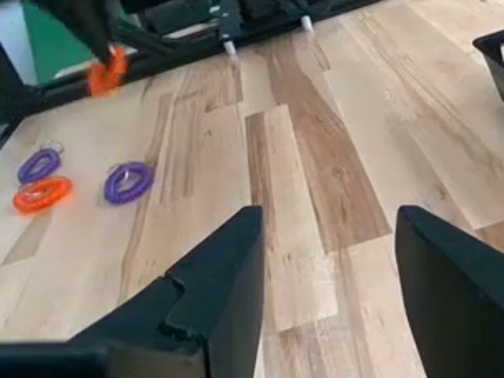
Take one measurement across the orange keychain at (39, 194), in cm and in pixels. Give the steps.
Actual size ≈ 5.7 cm
Endpoints: (14, 203), (70, 185)
Apparent size = √((70 − 14)² + (203 − 185)²) = 59 px
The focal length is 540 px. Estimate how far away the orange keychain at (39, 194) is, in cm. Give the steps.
Depth = focal length × actual size / apparent size = 540 × 5.7 / 59 = 52.2 cm
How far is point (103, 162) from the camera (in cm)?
54.6
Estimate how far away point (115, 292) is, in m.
0.363
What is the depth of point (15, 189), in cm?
55.3
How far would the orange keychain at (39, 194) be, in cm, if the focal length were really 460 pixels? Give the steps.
Depth = focal length × actual size / apparent size = 460 × 5.7 / 59 = 44.4 cm
